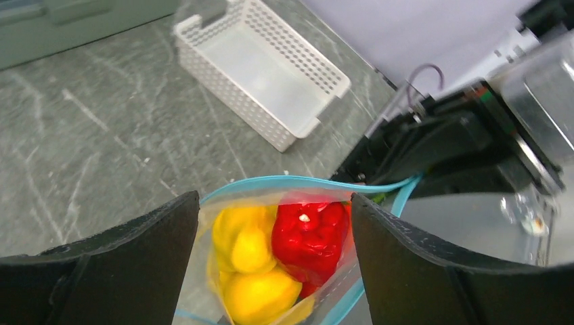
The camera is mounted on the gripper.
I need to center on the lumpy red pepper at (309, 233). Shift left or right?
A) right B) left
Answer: A
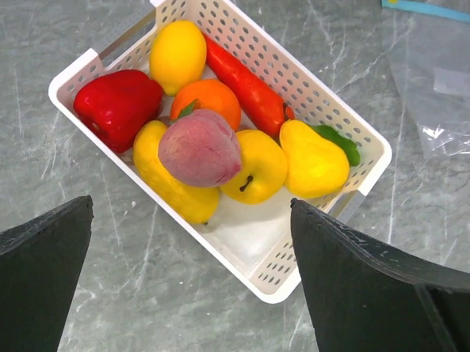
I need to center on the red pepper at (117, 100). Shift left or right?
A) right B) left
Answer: B
